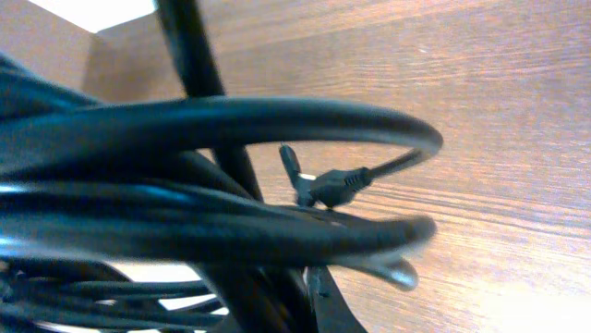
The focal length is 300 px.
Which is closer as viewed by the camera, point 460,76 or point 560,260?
point 560,260

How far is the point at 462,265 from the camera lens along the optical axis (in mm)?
337

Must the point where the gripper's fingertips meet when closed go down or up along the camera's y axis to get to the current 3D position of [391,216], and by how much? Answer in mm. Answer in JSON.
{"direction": "down", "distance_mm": 31}

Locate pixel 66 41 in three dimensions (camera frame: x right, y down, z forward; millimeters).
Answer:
(-619, -339, 812)

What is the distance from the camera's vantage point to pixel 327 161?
1.443 ft

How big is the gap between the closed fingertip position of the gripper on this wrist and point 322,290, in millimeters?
26

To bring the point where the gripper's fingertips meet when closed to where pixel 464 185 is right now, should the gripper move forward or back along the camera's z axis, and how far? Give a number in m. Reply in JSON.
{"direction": "forward", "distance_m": 0.254}

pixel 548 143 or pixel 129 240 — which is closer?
pixel 129 240

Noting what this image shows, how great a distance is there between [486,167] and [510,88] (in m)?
0.096

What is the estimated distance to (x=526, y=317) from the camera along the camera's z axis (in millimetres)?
302

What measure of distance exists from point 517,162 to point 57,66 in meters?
1.029

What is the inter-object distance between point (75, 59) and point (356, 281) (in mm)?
932

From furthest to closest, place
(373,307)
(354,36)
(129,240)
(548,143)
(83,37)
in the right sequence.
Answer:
(83,37), (354,36), (373,307), (548,143), (129,240)

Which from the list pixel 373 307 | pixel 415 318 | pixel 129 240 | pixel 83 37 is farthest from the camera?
pixel 83 37

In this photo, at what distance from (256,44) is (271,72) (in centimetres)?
7.3

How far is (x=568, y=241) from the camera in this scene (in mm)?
296

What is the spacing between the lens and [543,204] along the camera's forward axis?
0.310 metres

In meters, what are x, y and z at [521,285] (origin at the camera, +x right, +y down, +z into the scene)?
(0.237, 0.124, 0.308)

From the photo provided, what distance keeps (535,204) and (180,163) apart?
378 mm

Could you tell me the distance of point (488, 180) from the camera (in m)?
0.338

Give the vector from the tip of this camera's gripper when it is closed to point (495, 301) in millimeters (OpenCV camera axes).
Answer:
(216, 110, 222)

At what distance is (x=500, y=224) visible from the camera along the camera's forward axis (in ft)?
1.069

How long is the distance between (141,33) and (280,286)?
0.853m

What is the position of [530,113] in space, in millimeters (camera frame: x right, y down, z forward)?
(263, -58, 329)

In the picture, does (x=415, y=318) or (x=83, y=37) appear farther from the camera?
(x=83, y=37)

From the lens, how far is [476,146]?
1.147 feet

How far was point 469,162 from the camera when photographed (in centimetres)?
35.0
